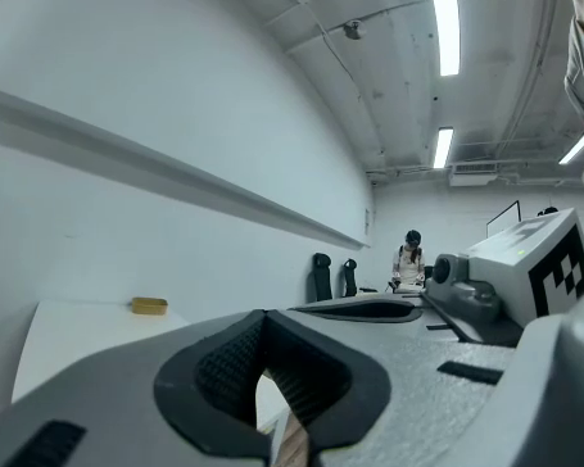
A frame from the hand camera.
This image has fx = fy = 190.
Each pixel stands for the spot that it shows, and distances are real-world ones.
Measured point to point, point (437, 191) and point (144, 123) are 5.4 meters apart.
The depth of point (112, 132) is 0.5 meters.
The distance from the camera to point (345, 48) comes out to 1.6 meters.
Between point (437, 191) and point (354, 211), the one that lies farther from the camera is point (437, 191).
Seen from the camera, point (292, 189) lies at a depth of 1.7 meters.
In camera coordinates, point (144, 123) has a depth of 0.6 meters.
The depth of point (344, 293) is 3.3 meters.
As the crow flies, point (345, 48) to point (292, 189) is 1.8 meters.
